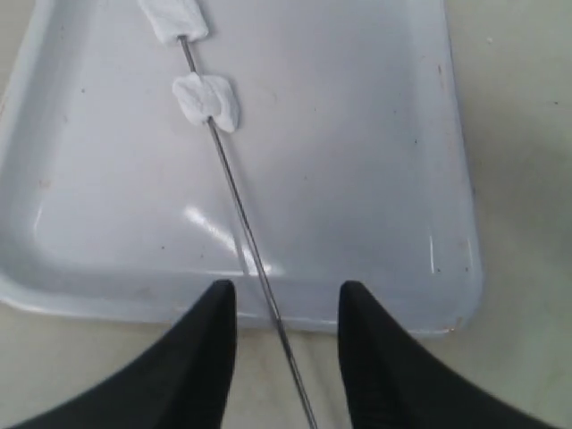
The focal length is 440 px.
Q1. With a tolerance of 4cm, is the gripper pointed at the thin metal skewer? Yes or no?
A1. Yes

Q2. With a tolerance of 3.3cm, is the gripper pointed at the white tray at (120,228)? Yes or no?
A2. No

Q3. Robot, how far forward along the gripper's pointing direction is the thin metal skewer from your fingertips?
A3. Estimated 3.6cm.

Q4. What is the projected distance from the fingertips to the white tray along the approach direction?
A4. 4.6cm from the fingertips.

